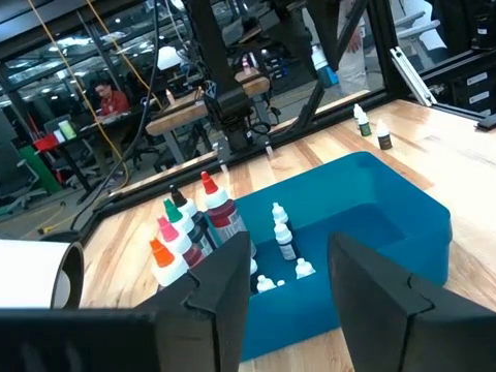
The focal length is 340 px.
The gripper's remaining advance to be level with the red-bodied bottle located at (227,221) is 255 mm.
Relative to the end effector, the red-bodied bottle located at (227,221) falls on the left.
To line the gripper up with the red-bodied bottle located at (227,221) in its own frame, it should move 49 mm to the left and 112 mm down.
